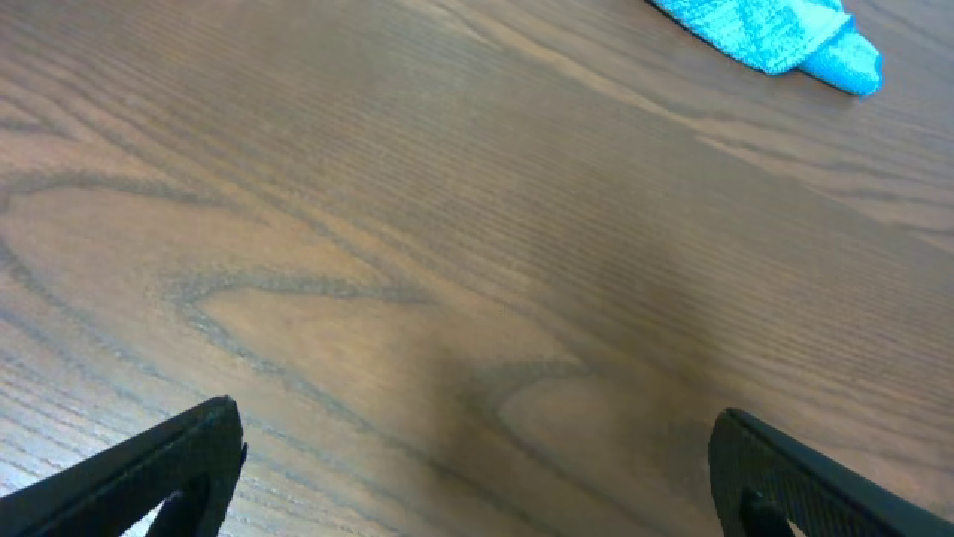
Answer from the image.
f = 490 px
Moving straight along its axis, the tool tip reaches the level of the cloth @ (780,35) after 0.31 m.
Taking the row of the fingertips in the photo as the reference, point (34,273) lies above it.
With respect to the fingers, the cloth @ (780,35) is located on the right.
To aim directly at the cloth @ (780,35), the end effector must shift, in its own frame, up.
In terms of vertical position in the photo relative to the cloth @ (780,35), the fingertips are further down.
